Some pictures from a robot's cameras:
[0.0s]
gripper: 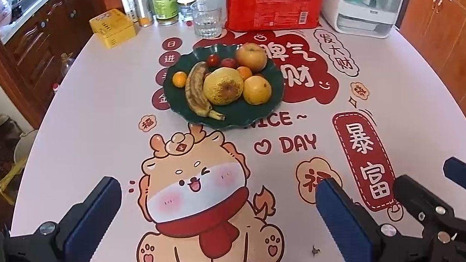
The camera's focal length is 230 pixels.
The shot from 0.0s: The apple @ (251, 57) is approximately 69 millimeters in width.
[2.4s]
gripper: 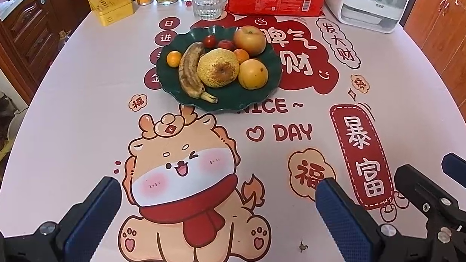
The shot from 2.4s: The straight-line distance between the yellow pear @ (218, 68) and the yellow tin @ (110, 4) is 426 millimeters.
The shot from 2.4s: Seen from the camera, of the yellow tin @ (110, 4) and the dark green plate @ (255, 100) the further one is the yellow tin.
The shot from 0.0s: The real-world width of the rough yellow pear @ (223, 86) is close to 72 millimeters.
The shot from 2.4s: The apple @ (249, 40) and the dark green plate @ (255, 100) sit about 127 millimeters from each other.
